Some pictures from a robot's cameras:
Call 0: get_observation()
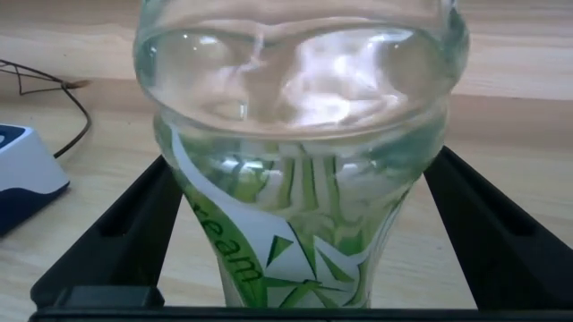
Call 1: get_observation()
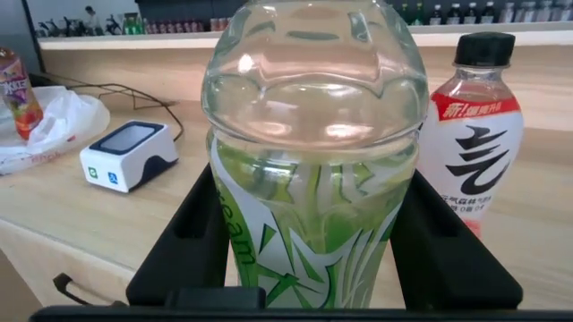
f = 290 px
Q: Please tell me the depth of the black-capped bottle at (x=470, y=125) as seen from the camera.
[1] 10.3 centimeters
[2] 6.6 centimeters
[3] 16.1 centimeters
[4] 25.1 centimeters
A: [3] 16.1 centimeters
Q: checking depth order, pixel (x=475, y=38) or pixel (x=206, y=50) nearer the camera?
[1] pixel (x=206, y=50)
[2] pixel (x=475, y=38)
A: [2] pixel (x=475, y=38)
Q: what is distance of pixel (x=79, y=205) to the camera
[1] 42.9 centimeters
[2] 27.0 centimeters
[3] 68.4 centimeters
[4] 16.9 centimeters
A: [1] 42.9 centimeters
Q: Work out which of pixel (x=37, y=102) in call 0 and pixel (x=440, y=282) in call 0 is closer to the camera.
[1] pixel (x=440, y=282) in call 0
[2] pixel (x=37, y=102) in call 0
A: [1] pixel (x=440, y=282) in call 0
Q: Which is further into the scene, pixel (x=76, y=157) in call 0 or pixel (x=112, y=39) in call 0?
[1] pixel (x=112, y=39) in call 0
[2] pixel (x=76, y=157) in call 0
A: [1] pixel (x=112, y=39) in call 0
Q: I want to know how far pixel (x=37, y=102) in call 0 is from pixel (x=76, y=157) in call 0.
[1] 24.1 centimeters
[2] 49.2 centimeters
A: [1] 24.1 centimeters
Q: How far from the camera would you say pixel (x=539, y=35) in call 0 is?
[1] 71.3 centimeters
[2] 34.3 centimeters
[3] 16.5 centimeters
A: [2] 34.3 centimeters
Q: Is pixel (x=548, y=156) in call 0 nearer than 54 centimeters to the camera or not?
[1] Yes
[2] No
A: [1] Yes
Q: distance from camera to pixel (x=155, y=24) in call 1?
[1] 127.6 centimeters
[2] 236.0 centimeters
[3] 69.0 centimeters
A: [2] 236.0 centimeters
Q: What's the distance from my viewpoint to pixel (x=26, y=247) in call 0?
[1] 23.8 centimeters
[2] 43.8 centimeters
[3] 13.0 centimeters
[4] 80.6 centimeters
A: [1] 23.8 centimeters
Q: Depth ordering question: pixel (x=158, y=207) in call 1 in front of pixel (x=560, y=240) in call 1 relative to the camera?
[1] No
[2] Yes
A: [1] No
